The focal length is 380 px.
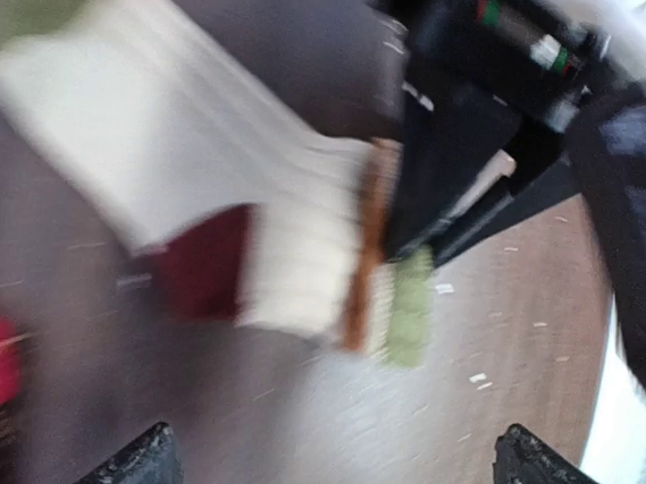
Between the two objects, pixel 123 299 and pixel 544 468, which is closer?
pixel 544 468

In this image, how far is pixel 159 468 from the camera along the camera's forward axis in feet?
0.263

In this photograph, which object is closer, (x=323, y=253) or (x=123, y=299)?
(x=123, y=299)

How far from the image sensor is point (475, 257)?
175 mm

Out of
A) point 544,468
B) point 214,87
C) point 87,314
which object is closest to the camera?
point 544,468

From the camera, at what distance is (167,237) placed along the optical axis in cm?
13.3

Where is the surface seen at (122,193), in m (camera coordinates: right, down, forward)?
(-0.075, -0.018, 0.128)

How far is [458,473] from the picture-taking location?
6.43 inches

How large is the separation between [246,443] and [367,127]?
0.142m

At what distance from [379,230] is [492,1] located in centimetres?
9.4

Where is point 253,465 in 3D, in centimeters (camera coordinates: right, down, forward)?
(-2.8, 8.9, 13.4)

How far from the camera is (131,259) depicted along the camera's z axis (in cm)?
12.8

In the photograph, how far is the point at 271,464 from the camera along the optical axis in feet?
0.448

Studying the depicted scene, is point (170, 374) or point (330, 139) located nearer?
point (170, 374)

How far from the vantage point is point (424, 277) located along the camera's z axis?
13.5 centimetres

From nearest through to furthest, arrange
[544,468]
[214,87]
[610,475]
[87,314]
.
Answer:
1. [544,468]
2. [87,314]
3. [214,87]
4. [610,475]

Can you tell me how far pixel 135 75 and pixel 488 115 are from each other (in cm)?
13.1

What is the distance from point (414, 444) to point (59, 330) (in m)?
0.159

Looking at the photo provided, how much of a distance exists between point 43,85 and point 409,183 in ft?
0.487

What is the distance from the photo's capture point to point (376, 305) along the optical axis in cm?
14.1

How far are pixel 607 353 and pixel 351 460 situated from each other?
19.9cm

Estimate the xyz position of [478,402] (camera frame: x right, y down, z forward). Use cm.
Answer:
(7.8, 8.1, 17.0)

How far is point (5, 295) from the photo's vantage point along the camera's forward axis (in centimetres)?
11.0
